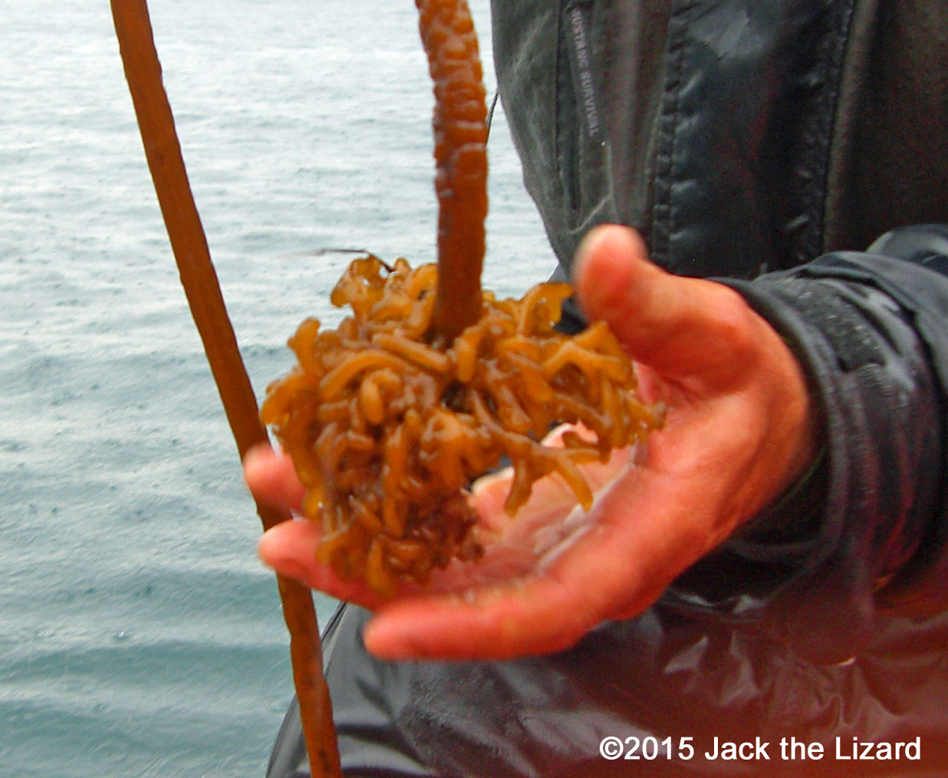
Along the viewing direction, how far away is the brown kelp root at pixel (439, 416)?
436 mm

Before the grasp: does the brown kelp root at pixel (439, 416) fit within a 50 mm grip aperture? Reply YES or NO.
NO

